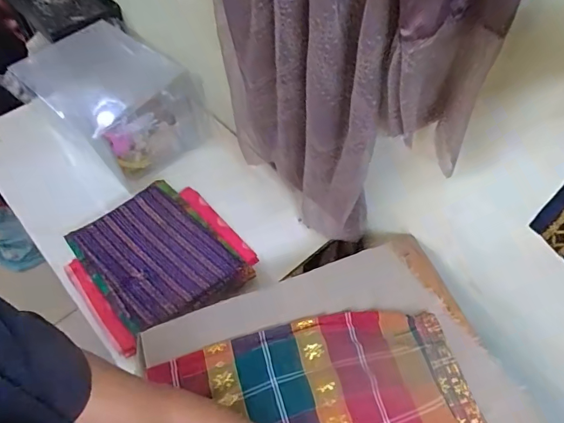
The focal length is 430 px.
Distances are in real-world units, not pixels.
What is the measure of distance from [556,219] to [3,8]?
7.379 feet

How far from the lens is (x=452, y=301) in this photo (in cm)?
66.8

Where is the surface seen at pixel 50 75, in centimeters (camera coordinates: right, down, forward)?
(-65.5, -38.5, 120.7)

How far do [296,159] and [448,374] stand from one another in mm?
466

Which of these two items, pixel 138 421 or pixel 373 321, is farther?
pixel 373 321

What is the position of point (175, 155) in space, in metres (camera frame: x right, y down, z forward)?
(-0.255, -0.135, 1.025)

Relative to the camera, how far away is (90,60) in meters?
1.156

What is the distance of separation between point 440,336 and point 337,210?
0.901 ft

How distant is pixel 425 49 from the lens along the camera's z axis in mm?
443

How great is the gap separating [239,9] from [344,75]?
9.44 inches

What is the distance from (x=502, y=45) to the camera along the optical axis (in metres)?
0.408

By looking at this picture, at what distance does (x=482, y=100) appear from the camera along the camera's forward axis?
0.455 meters

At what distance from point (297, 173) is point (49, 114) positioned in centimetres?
59.6

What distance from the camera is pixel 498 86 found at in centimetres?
44.2

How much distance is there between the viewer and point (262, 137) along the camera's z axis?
874mm

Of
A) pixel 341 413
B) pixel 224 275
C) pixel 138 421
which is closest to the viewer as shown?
pixel 138 421

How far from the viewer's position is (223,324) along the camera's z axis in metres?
0.671

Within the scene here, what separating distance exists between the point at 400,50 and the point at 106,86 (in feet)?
3.241

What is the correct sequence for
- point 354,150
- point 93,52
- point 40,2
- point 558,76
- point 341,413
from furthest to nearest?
point 40,2 → point 93,52 → point 354,150 → point 341,413 → point 558,76

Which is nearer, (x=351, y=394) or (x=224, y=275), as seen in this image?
(x=351, y=394)

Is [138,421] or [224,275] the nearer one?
[138,421]

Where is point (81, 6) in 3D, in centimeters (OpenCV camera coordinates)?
(-63.3, -64.7, 134.5)

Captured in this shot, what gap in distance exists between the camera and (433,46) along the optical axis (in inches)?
17.33
